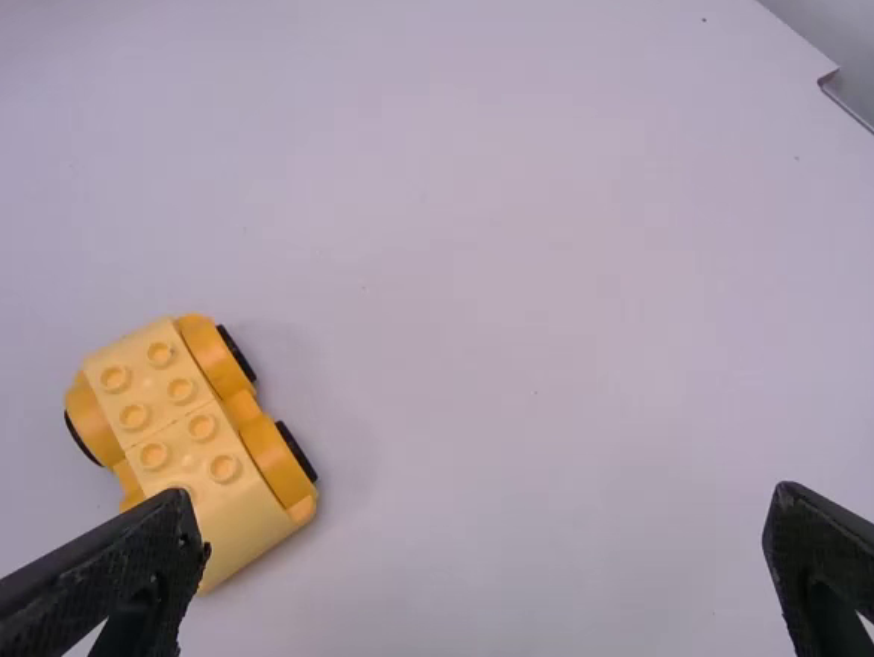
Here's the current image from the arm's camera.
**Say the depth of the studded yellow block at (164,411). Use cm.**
19.1cm

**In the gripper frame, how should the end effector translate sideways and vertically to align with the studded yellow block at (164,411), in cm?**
Left by 10.5cm / down by 4.2cm

